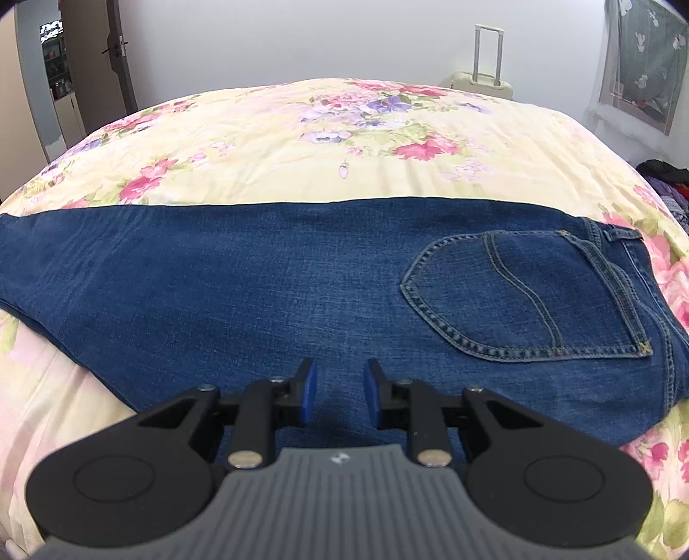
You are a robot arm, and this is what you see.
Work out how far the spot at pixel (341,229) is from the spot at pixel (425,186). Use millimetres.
125 mm
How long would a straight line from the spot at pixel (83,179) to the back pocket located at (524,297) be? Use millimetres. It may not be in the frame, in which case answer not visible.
732 mm
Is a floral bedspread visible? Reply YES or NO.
YES
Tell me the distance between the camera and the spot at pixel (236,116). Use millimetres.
590 mm
